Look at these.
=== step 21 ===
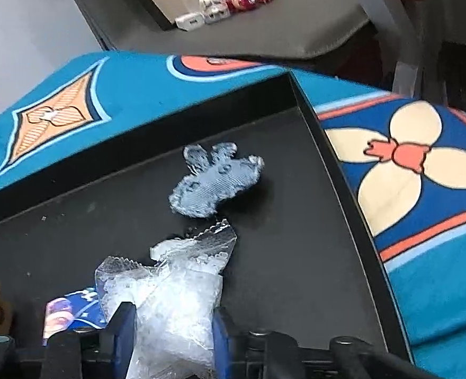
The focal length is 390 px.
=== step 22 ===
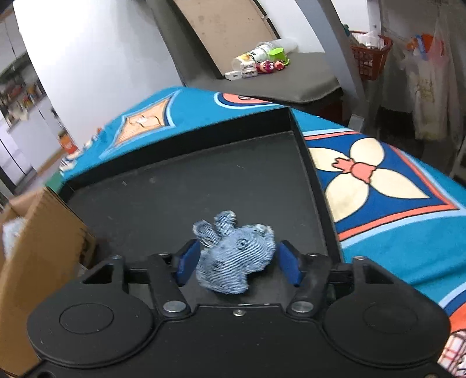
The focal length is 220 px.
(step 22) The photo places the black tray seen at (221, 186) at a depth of 22 cm.
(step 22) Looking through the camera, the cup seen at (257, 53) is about 56 cm away.
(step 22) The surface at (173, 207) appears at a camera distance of 22 cm.
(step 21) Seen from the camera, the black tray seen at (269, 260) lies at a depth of 22 cm.
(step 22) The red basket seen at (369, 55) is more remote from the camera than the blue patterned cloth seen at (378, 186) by 14 cm.
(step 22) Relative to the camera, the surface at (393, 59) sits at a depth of 37 cm.
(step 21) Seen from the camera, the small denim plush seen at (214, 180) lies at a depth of 25 cm.
